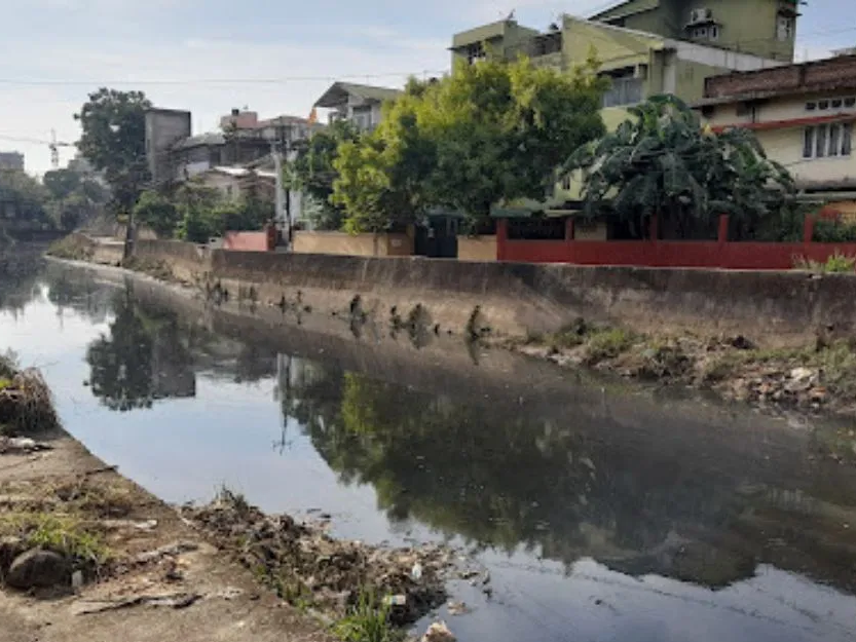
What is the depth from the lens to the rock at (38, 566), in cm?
276.2
